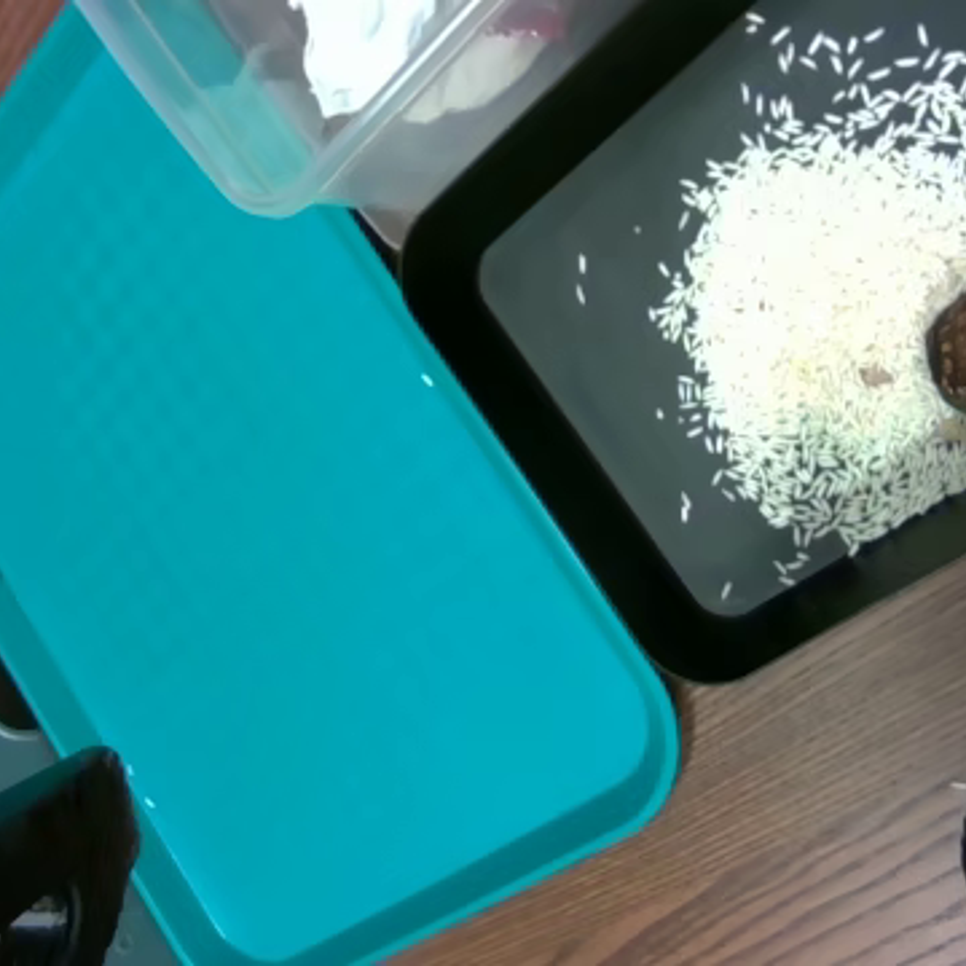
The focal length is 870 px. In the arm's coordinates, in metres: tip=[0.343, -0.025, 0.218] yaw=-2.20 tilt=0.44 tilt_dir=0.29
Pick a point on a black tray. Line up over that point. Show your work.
Black tray: pixel (548, 385)
Spot straight below the gripper: (774, 481)
Gap right in the image ≈ -0.083 m
Gap up in the image ≈ 0.031 m
Image right, in the arm's axes = (cos(yaw), sin(yaw)) = (cos(-2.20), sin(-2.20)) = (-0.589, -0.808)
Image up, in the arm's axes = (-sin(yaw), cos(yaw)) = (0.808, -0.589)
Move = gap right · image right + gap up · image up = -0.083 · (-0.589, -0.808) + 0.031 · (0.808, -0.589) = (0.074, 0.049) m
Target = tip + move = (0.343, -0.025) + (0.074, 0.049) = (0.417, 0.024) m
Distance to move = √(0.074² + 0.049²) = 0.089 m
Lined up already (within 0.02 m)? 0.089 ≥ 0.02, so no
